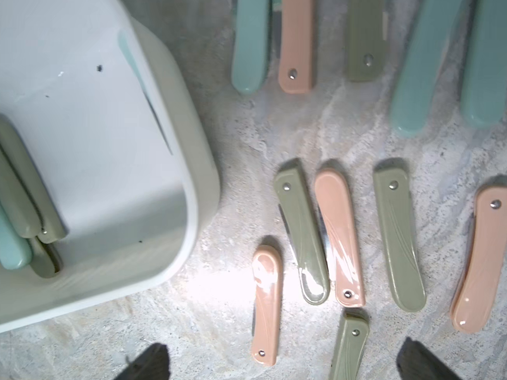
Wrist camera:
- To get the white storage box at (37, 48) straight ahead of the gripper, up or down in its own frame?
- Up.
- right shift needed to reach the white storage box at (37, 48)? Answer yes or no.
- No.
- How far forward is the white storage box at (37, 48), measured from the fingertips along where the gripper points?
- About 14.8 cm.
